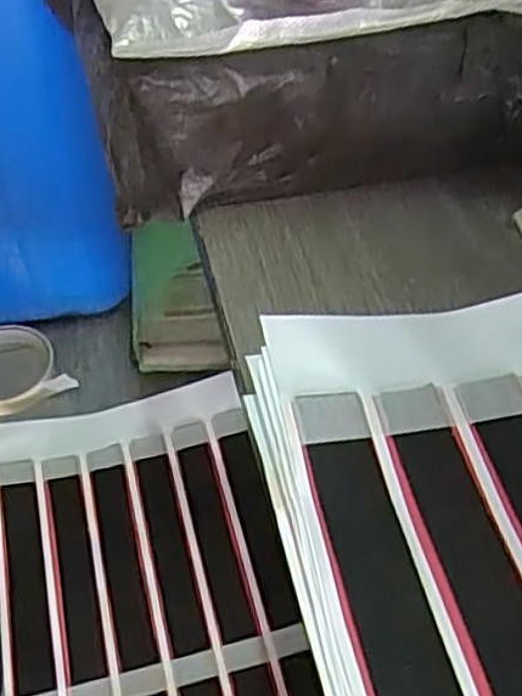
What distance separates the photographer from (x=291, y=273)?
0.40 m

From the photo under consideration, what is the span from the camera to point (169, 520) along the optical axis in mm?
648

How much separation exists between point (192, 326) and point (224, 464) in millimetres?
118

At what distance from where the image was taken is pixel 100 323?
74.1 centimetres

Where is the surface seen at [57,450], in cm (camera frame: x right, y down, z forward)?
(-16.5, 8.3, 66.9)

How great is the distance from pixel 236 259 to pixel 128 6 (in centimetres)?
12.5

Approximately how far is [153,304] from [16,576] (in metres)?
0.24

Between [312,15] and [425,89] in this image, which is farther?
[425,89]

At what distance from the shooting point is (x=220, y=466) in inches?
26.24

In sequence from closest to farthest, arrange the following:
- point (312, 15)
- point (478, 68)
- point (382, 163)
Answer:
point (312, 15)
point (478, 68)
point (382, 163)

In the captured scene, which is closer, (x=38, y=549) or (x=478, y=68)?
(x=478, y=68)

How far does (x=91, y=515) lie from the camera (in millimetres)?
653

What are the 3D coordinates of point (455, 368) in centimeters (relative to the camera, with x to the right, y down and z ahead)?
(7.8, 0.8, 32.6)

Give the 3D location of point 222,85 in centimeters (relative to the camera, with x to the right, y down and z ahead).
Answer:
(-1.8, -12.1, 37.3)

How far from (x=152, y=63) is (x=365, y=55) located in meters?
0.10

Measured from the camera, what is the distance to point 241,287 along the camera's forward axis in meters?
0.39

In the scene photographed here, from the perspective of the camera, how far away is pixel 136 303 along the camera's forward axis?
2.276 ft

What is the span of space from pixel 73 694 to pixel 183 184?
1.156 feet

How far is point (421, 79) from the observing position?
0.39 meters

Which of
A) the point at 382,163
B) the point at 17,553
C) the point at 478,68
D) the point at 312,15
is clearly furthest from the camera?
the point at 17,553

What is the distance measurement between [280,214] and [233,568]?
0.30 metres

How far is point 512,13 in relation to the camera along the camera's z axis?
15.43 inches

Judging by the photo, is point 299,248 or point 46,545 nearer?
point 299,248
